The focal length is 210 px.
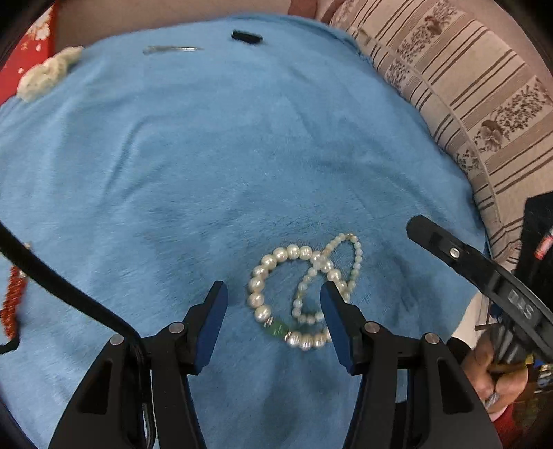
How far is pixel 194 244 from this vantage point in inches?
4.82

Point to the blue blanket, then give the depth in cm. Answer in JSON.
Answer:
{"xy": [208, 155], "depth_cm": 14.6}

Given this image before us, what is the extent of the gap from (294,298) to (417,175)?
22.5 centimetres

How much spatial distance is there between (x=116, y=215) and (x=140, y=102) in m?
0.117

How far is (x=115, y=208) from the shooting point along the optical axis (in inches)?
4.42

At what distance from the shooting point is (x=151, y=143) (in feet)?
0.443

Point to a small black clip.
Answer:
(246, 36)

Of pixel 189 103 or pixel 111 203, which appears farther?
pixel 189 103

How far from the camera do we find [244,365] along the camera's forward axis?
10.5 centimetres

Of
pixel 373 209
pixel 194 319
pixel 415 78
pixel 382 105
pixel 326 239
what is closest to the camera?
pixel 194 319

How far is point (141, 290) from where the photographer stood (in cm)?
10.2

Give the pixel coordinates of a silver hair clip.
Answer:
(172, 49)

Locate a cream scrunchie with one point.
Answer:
(44, 75)

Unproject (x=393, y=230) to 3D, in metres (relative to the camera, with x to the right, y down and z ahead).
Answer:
(0.107, -0.001, 0.172)

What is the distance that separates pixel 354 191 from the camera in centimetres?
17.4

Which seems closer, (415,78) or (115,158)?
(115,158)

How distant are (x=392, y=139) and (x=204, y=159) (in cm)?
23.7

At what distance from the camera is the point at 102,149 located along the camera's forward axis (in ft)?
0.390

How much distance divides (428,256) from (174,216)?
0.764 feet

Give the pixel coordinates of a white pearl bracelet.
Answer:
[304,286]

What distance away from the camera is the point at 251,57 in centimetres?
20.6

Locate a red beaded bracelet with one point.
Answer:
(14, 300)

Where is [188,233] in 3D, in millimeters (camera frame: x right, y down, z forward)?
(-53, 1, 124)
